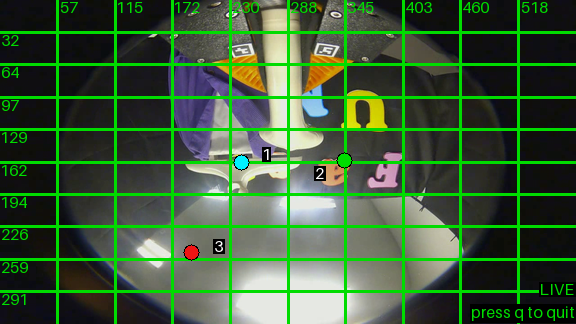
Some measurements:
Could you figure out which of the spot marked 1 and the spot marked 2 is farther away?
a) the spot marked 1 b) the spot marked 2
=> b
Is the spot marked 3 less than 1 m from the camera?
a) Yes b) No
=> b
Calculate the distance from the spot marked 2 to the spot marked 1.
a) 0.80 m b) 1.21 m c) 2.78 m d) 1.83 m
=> a
